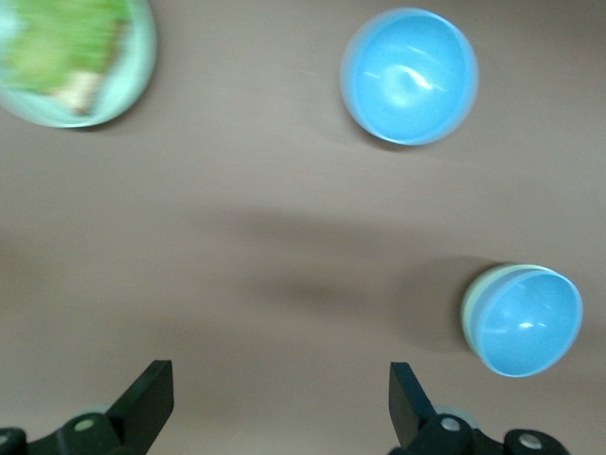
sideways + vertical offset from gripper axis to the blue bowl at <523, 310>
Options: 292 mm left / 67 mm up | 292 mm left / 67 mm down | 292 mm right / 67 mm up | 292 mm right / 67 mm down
292 mm right / 67 mm down
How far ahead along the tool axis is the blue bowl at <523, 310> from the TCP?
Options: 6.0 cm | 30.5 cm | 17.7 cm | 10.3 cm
30.5 cm
